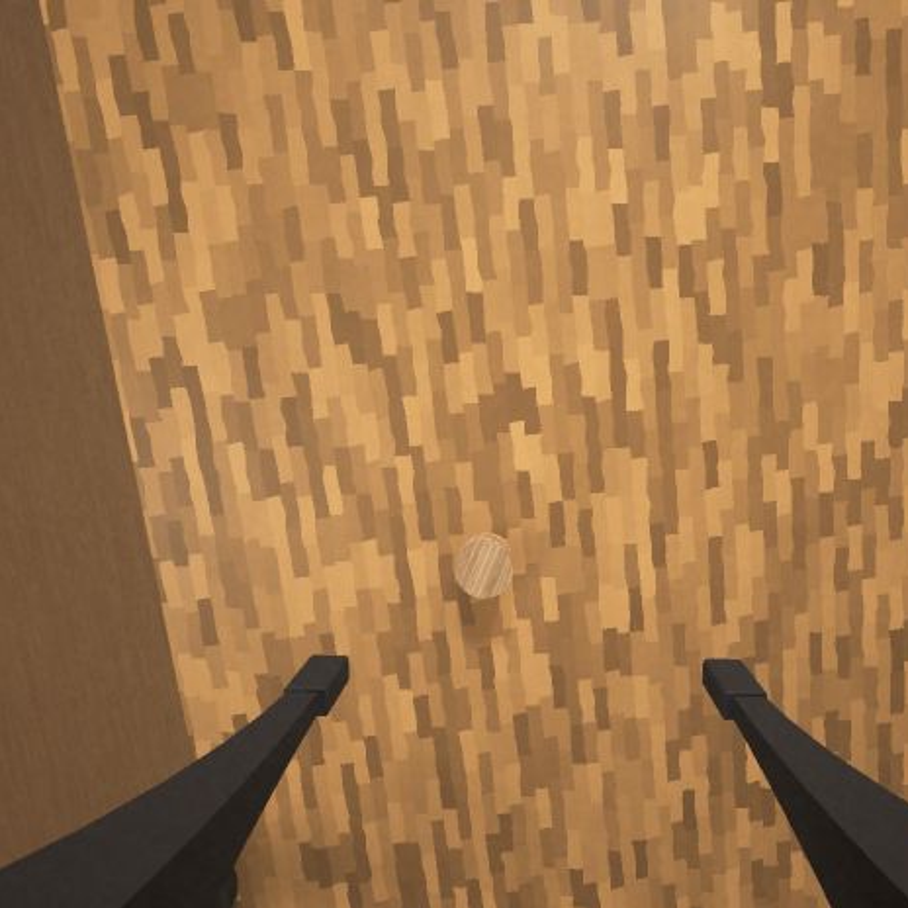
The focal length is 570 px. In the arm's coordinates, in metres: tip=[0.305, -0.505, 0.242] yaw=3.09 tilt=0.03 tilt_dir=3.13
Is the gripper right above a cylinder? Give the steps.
Cylinder: pixel (484, 566)
Going straight down, the gripper lands at: (515, 486)
Error right in the picture: about -0.022 m
Error up in the picture: about -0.054 m
Picture right, in the arm's axes = (cos(yaw), sin(yaw)) = (cos(3.09), sin(3.09)) = (-0.999, 0.052)
Picture up, in the arm's axes = (-sin(yaw), cos(yaw)) = (-0.052, -0.999)
Move = error right * picture right + error up * picture up = -0.022 * (-0.999, 0.052) + (-0.054) * (-0.052, -0.999) = (0.025, 0.053) m
Target = tip + move = (0.305, -0.505) + (0.025, 0.053) = (0.330, -0.452) m
Length of the move = sqrt(0.025^2 + 0.053^2) = 0.059 m
Lined up (within 0.02 m)? 0.059 >= 0.02, so no
